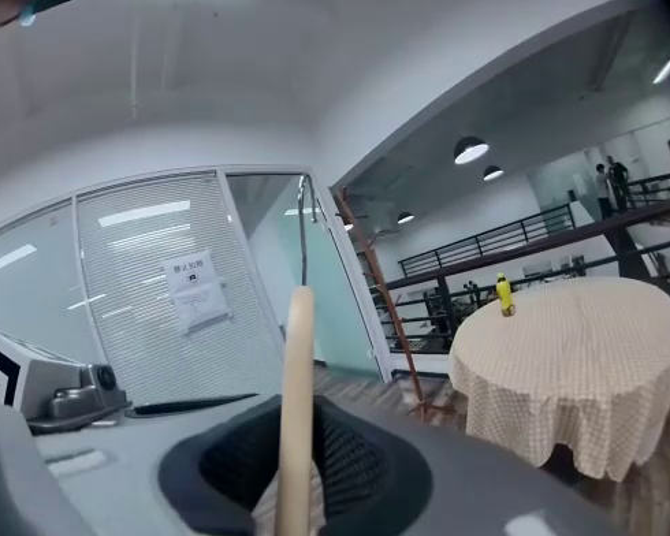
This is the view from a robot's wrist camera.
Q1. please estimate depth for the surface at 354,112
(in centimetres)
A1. ~183.8 centimetres

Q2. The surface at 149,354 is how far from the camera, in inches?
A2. ~34.0 inches

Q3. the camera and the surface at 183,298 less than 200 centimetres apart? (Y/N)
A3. Y

